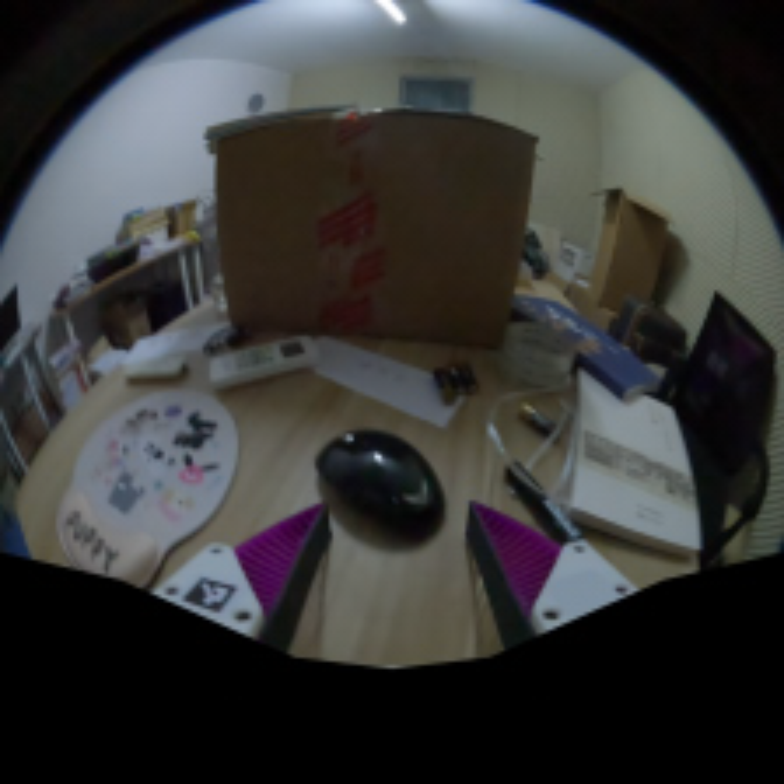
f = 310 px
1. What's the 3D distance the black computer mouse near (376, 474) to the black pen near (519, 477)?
The Euclidean distance from the black computer mouse near (376, 474) to the black pen near (519, 477) measures 115 mm.
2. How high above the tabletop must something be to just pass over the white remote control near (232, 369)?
The top of the white remote control near (232, 369) is 20 mm above the tabletop.
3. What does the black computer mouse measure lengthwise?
The estimate for the length of the black computer mouse is 90 mm.
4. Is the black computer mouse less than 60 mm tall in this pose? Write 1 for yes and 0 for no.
1
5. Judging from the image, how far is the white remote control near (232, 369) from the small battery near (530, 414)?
In the real scene, the white remote control near (232, 369) and the small battery near (530, 414) are separated by 328 mm, point to point.
